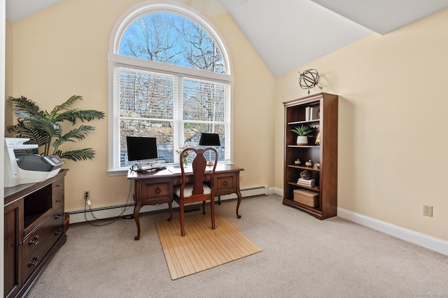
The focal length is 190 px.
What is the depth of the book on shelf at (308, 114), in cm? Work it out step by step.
Opposite edges: (308, 106), (308, 121)
True size: about 23.5 cm
Size in pixels = 121 - 106 = 15 px
Distance from the camera = focal length * true size / size in pixels = 190 * 23.5 / 15 = 297.7 cm
